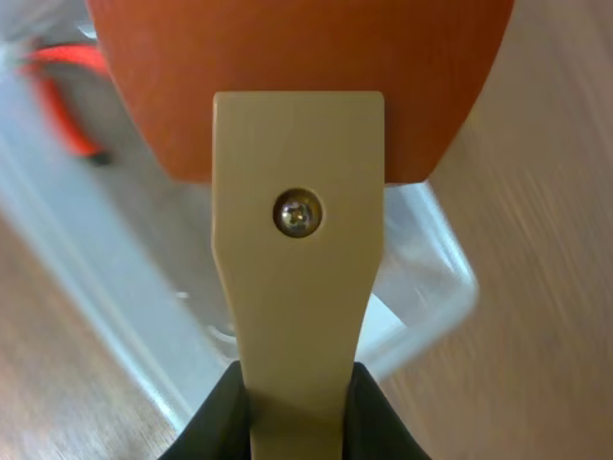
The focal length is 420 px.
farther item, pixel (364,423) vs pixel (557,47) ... pixel (557,47)
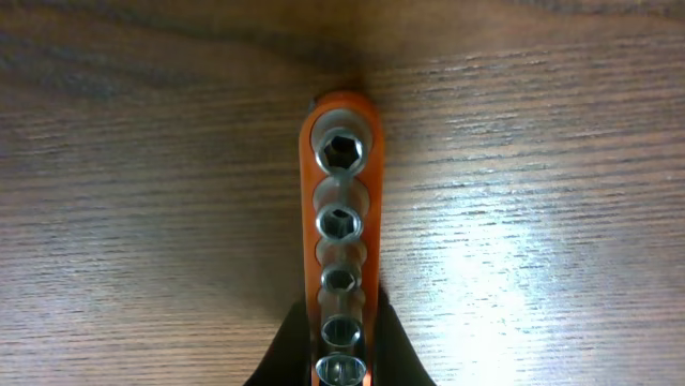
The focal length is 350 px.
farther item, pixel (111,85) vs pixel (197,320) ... pixel (197,320)
